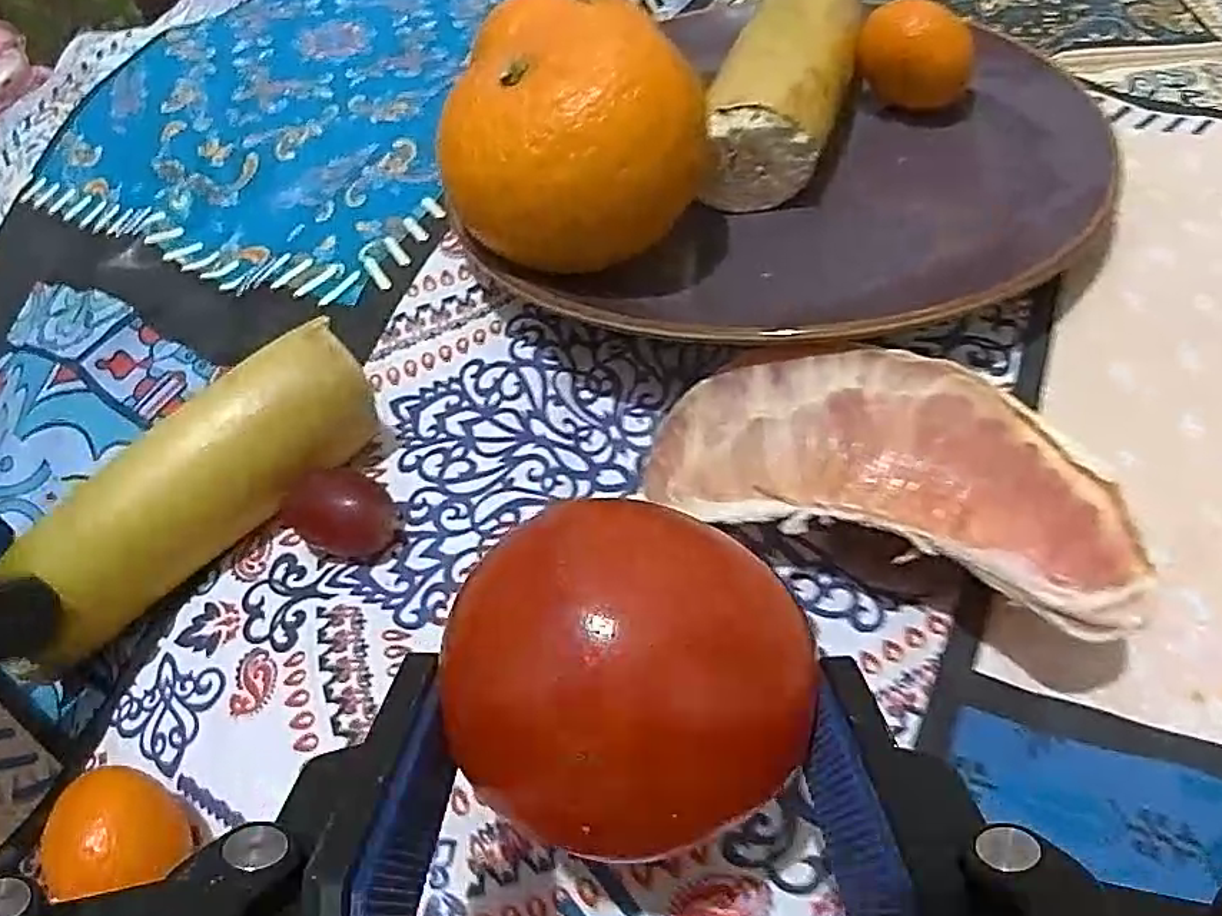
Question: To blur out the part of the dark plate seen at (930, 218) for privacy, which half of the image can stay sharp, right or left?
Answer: left

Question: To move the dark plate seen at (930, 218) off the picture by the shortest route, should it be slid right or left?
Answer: right

